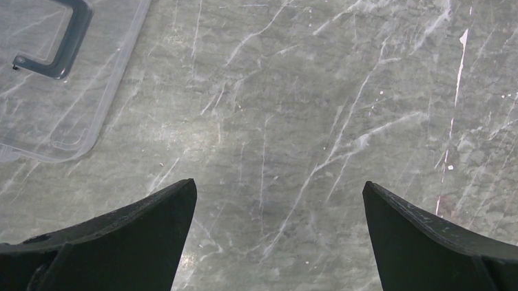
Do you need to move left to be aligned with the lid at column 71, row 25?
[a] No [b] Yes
[b]
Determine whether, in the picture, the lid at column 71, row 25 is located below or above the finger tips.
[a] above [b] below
[a]
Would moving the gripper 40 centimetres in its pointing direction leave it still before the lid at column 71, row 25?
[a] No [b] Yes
[a]
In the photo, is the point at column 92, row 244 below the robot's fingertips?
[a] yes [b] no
[a]
